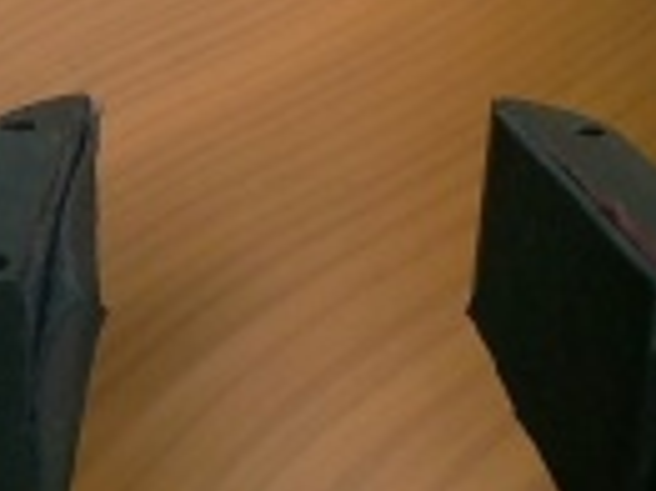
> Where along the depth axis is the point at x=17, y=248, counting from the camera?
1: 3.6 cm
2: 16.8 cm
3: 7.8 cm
3
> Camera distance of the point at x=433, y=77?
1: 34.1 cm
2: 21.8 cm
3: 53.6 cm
2
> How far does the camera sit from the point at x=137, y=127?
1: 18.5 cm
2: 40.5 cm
1
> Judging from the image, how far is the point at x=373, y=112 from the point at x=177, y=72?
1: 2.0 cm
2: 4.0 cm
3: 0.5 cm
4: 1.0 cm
2
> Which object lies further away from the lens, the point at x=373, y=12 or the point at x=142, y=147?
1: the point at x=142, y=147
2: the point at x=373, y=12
2
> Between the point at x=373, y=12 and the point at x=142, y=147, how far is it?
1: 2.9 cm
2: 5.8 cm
2
